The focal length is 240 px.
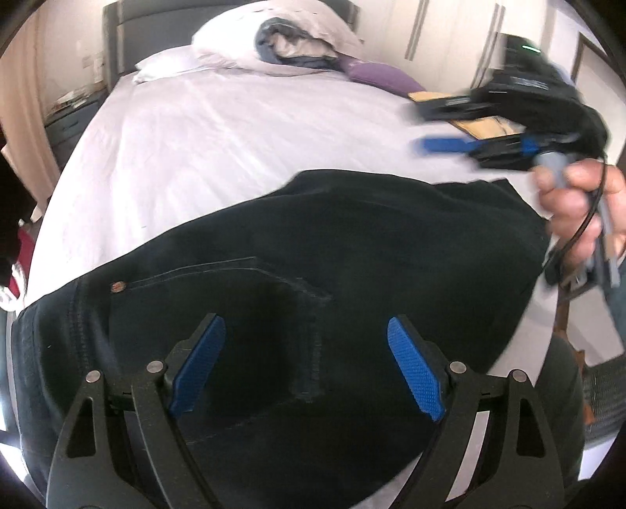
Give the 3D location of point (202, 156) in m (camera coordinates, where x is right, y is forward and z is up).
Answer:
(-0.145, 0.303, 0.141)

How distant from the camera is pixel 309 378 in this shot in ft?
0.465

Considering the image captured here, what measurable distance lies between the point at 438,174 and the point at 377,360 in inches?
14.75

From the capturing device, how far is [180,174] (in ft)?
0.888

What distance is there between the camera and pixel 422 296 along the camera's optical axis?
188 mm

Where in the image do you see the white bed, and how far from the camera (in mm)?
(235, 129), 368 mm

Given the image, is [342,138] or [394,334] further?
[342,138]

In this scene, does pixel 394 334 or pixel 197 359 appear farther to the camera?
pixel 394 334

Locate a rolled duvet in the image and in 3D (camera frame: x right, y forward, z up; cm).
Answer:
[282, 47], at (-9.3, 71.1, 84.3)

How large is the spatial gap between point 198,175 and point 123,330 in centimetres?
21.5

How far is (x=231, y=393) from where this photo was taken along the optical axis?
12.1cm

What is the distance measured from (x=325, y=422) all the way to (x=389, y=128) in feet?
1.893

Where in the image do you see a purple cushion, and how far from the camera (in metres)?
(380, 76), 0.868 metres

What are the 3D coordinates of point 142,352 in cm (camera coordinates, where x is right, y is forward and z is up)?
(-9.6, 11.1, -5.7)

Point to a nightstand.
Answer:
(71, 121)

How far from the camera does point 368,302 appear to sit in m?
0.183

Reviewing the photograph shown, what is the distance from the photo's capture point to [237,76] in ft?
2.309

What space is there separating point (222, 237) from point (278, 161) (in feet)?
0.555

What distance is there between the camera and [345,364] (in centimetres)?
15.0

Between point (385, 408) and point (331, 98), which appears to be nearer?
point (385, 408)

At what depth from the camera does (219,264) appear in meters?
0.174
